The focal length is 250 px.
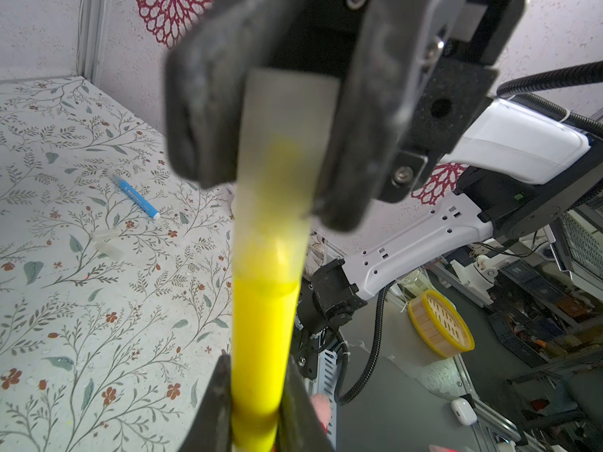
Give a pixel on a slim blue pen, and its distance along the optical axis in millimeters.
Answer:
(136,197), 432 millimeters

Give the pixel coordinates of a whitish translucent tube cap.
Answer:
(271, 235)

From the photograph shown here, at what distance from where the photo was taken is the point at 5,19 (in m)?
0.395

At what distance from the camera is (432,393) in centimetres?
63.3

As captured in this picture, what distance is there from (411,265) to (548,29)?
0.497m

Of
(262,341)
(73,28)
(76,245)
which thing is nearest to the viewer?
(262,341)

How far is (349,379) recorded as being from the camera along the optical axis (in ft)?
1.652

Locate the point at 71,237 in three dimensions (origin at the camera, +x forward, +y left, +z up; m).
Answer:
(0.325, 0.340, -0.017)

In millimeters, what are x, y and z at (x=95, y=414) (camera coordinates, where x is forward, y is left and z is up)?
(239, 219, -189)

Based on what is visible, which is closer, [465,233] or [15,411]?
[15,411]

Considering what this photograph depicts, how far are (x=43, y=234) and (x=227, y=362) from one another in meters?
0.405

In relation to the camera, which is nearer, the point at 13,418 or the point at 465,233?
the point at 13,418

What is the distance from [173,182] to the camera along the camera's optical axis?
0.529m

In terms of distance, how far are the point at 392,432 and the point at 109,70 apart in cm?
101.7

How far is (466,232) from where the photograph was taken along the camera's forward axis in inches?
14.48

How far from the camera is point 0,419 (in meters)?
0.194

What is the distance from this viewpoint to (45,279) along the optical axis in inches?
10.89

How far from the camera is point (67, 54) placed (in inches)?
21.27

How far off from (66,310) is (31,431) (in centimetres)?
11.6
